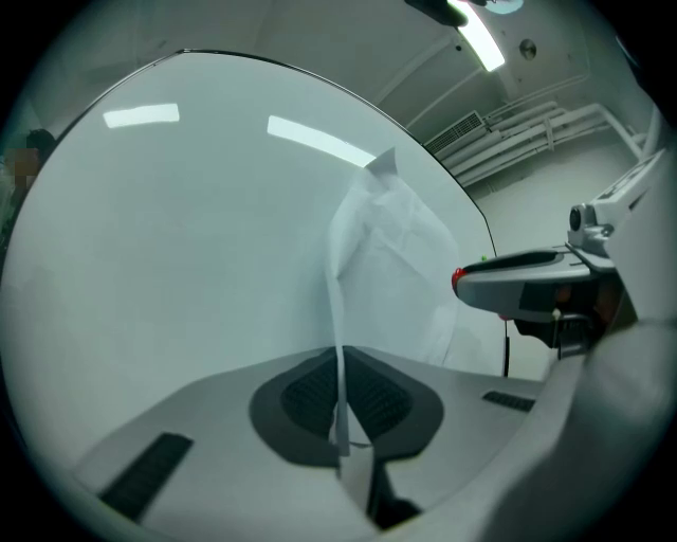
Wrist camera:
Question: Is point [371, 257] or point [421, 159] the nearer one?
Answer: point [371, 257]

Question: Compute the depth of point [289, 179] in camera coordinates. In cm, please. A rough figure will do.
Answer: 11 cm

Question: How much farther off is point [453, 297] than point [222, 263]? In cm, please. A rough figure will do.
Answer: 11 cm

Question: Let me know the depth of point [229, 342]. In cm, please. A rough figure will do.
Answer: 7 cm

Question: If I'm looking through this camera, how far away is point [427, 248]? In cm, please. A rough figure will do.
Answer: 18 cm

